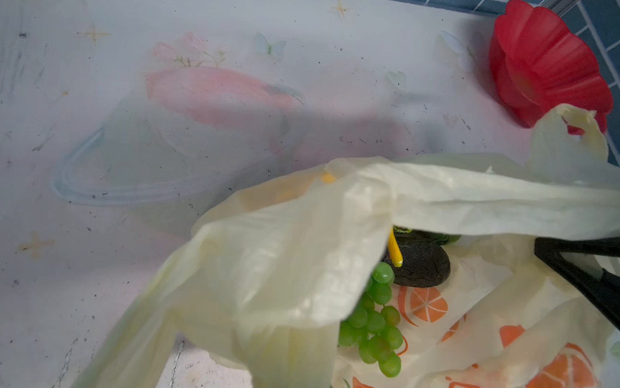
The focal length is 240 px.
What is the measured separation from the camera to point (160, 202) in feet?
0.762

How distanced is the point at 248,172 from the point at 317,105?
0.128 meters

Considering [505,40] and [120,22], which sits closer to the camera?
[120,22]

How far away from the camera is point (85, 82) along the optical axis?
0.245 m

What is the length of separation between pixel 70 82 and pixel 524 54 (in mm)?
727

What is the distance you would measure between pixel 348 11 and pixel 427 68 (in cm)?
15.4

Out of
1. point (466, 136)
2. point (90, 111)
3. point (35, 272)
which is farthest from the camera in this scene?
point (466, 136)

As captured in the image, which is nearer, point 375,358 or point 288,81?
point 375,358

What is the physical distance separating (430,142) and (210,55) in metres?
0.318

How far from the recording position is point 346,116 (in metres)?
0.330

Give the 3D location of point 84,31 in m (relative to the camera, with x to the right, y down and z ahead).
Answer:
(-0.243, -0.164, 0.261)

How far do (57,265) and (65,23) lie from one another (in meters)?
0.239

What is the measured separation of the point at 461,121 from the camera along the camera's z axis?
1.299ft

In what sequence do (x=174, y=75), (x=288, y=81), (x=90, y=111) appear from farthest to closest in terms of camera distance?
(x=288, y=81)
(x=174, y=75)
(x=90, y=111)

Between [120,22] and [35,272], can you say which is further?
[120,22]

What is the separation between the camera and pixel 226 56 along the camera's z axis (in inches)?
11.88

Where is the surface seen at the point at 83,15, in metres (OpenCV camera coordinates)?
(-0.248, -0.182, 0.265)

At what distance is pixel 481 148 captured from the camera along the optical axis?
392 millimetres

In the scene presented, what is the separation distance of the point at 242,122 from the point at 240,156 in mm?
40

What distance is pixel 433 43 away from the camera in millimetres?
432

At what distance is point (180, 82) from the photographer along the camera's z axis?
0.275 m

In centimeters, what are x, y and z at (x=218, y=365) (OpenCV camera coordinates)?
(-8.1, 14.2, 20.3)

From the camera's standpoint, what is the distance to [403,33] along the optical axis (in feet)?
1.362
